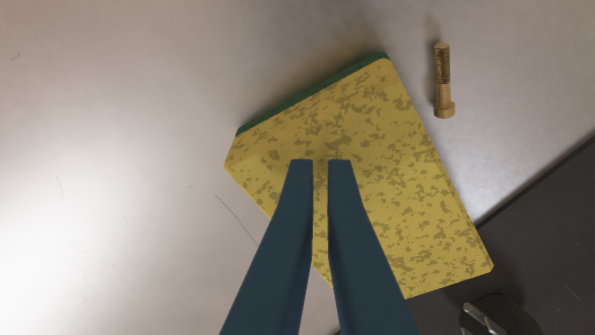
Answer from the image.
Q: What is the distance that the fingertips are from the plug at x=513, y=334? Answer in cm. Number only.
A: 13.4
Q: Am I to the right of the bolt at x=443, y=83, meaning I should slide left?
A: No
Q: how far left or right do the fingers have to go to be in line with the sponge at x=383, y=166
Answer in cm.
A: right: 2.1
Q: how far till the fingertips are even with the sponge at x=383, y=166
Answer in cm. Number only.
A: 0.7
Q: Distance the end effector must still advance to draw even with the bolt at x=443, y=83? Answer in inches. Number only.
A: 1.0
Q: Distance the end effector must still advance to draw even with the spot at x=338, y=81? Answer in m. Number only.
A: 0.024
